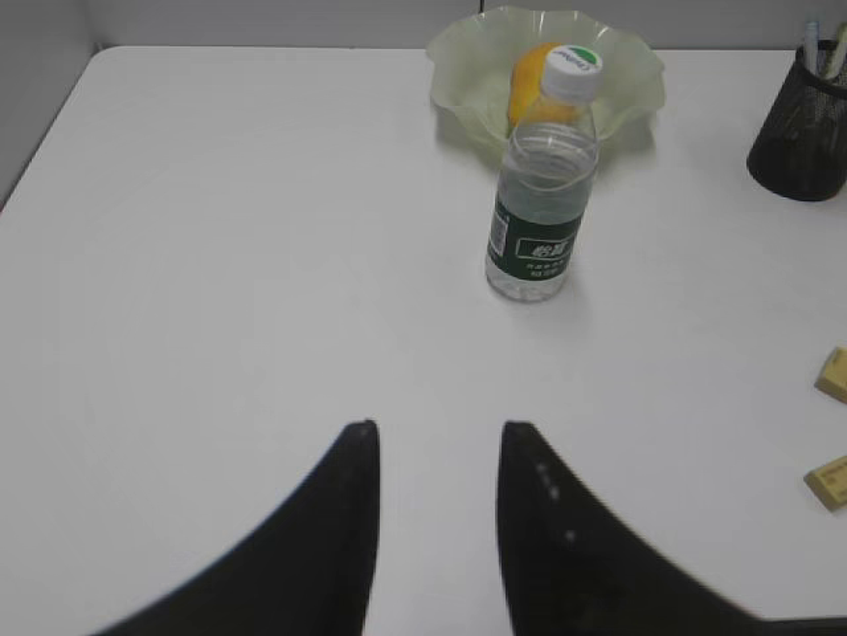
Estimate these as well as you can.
Q: If the photo were rotated 180 degrees, would the bottle at [545, 182] be to the right or left of the small yellow eraser at [827, 480]?
1) right
2) left
A: 1)
Q: If the bottle at [545, 182] is going to bump into the small yellow eraser at [827, 480] by moving sideways, it has to move which way in the picture, right or left?
1) right
2) left
A: 1)
Q: If this photo were rotated 180 degrees, which would then sit nearer the top edge, the small yellow eraser at [827, 480] or the bottle at [545, 182]?
1) the small yellow eraser
2) the bottle
A: 1)
Q: In top-left-origin pixel coordinates, is the y of the bottle at [545, 182] minus the y of the small yellow eraser at [827, 480] positive or negative?
1) positive
2) negative
A: 2)
